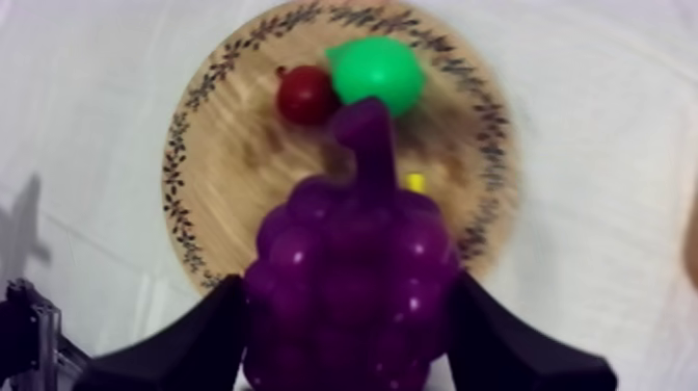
Q1. So how far away from us is the spot at pixel [64, 249] in this picture?
A1. 376 millimetres

Q2. What's nearer the camera in this picture, the spot at pixel [348, 53] or the spot at pixel [206, 27]?
A2. the spot at pixel [348, 53]

Q3. quick q: the spot at pixel [117, 275] farther from cam than the spot at pixel [587, 308]? (yes/no)
A3. yes

Q4. From this vantage point, how far off is the spot at pixel [489, 241]?
A4. 296 millimetres

Q5. Could you work out the distance between the spot at pixel [64, 249] and the board near [234, 171]?
A5. 253 millimetres

Q6. I'd like the distance from the camera to the board near [234, 171].
A6. 337 millimetres

Q7. Depth estimate for the spot at pixel [683, 235], please.
A7. 274 millimetres

Q8. Determine the distance from the spot at pixel [206, 27] to the spot at pixel [489, 241].
A8. 322 millimetres

